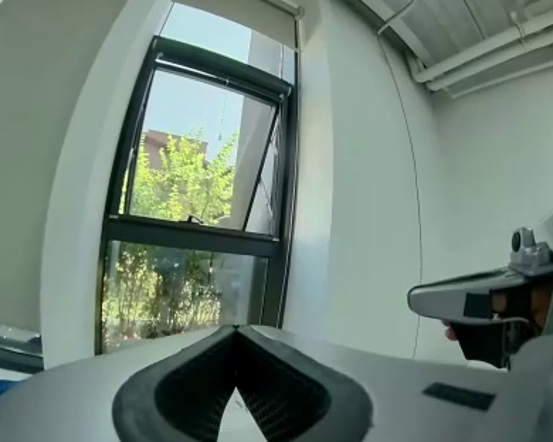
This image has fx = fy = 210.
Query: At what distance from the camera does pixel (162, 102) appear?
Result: ~0.874 m
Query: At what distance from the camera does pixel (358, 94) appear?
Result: ~0.984 m
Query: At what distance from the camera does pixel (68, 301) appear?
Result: ~0.353 m
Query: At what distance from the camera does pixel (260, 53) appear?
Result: ~1.148 m
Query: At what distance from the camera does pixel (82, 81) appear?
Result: ~0.370 m
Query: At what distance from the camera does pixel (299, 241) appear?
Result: ~0.955 m
